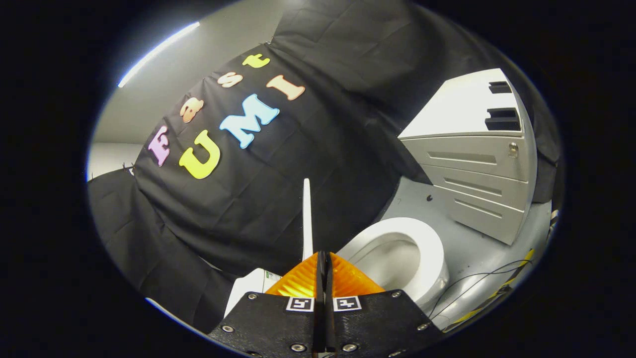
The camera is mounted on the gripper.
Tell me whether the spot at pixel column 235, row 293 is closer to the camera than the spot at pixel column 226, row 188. yes
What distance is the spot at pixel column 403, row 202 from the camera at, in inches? 41.5
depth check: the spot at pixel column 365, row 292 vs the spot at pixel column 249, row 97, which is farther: spot at pixel column 249, row 97
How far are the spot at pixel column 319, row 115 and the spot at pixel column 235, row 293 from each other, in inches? 48.3
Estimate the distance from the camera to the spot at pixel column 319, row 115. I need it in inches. 41.3
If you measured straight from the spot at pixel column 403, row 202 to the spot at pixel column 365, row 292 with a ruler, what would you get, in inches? 43.9
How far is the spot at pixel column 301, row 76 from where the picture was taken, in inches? 39.2
